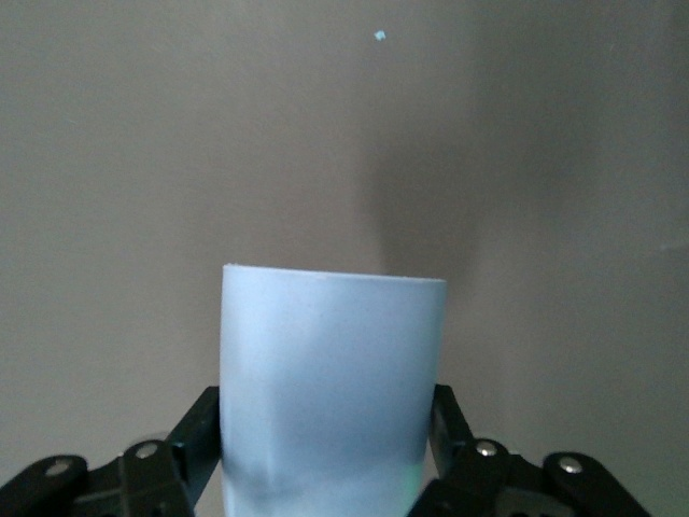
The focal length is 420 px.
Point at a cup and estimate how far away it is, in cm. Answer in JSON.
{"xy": [328, 354], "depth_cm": 11.7}
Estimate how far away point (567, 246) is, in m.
0.307
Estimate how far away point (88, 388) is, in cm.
33.5
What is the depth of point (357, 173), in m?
0.309
